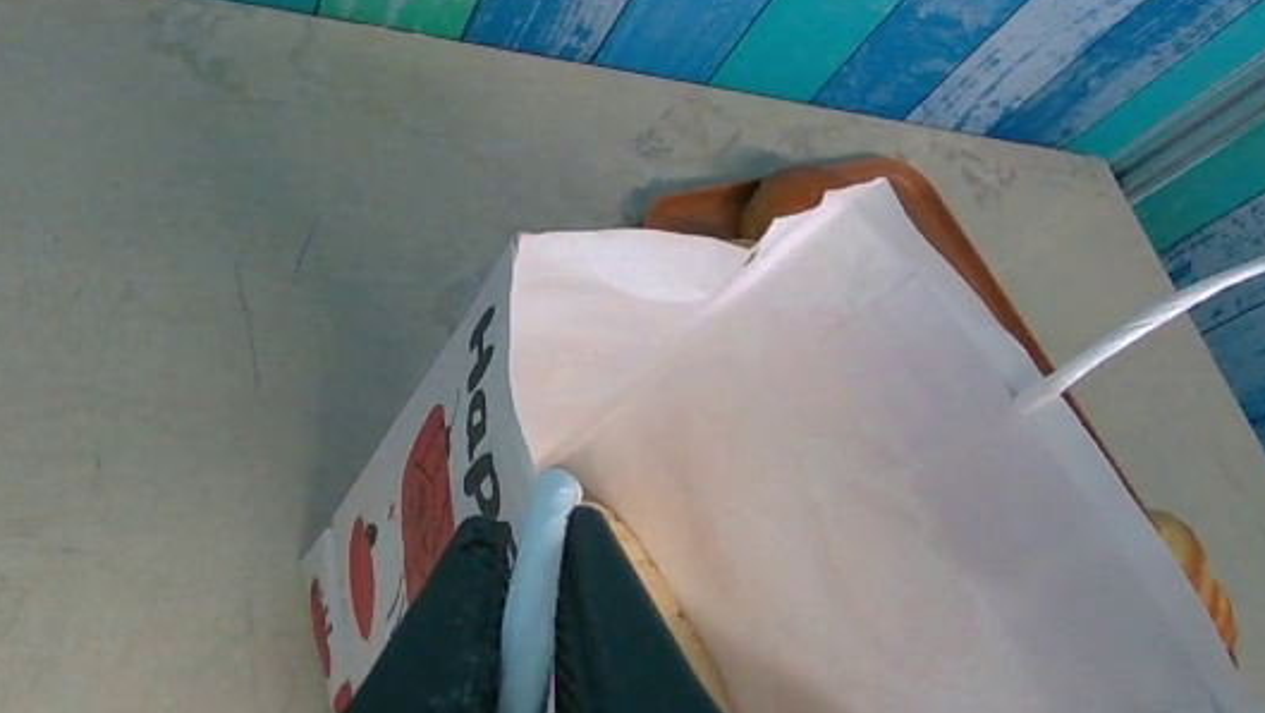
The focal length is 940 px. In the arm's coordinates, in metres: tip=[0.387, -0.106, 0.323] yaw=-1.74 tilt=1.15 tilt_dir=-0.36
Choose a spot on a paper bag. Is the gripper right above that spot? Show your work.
Paper bag: at (943, 616)
Where the gripper would land: (531, 559)
Gap right in the picture ≈ 0.162 m
Gap up in the picture ≈ 0.035 m (measured parallel to the ground, though from here the point appears below the landing spot)
Picture right, in the arm's axes = (cos(yaw), sin(yaw)) = (cos(-1.74), sin(-1.74)) = (-0.168, -0.986)
Picture up, in the arm's axes = (-sin(yaw), cos(yaw)) = (0.986, -0.168)
Move = gap right × picture right + gap up × picture up = 0.162 × (-0.168, -0.986) + 0.035 × (0.986, -0.168) = (0.007, -0.166) m
Goal = tip + move = (0.387, -0.106) + (0.007, -0.166) = (0.394, -0.272) m
Distance to move = √(0.007² + (-0.166)²) = 0.166 m
Lined up (within 0.02 m)? 0.166 ≥ 0.02, so no
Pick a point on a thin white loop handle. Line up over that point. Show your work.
Thin white loop handle: at (1113, 340)
Where the gripper would land: (531, 559)
Gap right in the picture ≈ 0.151 m
Gap up in the picture ≈ 0.073 m
Picture right, in the arm's axes = (cos(yaw), sin(yaw)) = (cos(-1.74), sin(-1.74)) = (-0.168, -0.986)
Picture up, in the arm's axes = (-sin(yaw), cos(yaw)) = (0.986, -0.168)
Move = gap right × picture right + gap up × picture up = 0.151 × (-0.168, -0.986) + 0.073 × (0.986, -0.168) = (0.047, -0.161) m
Goal = tip + move = (0.387, -0.106) + (0.047, -0.161) = (0.434, -0.267) m
Distance to move = √(0.047² + (-0.161)²) = 0.168 m
Lined up to begin with (within 0.02 m)? 0.168 ≥ 0.02, so no
